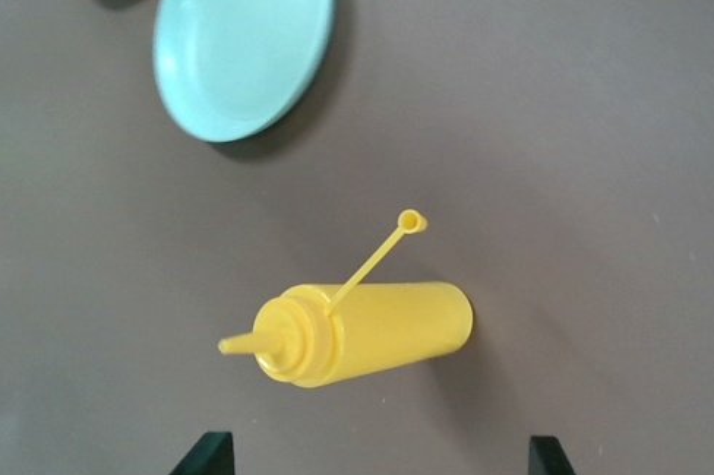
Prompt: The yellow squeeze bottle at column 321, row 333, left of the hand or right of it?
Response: left

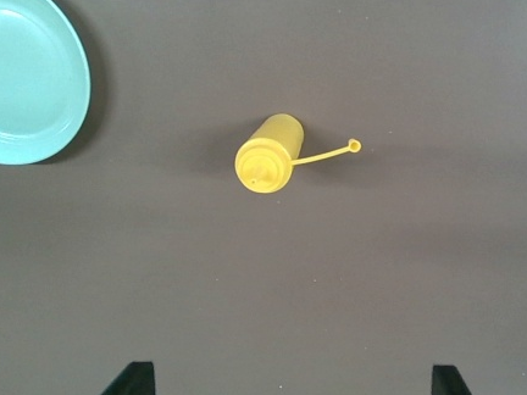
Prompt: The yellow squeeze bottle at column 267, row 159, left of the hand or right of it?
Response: left

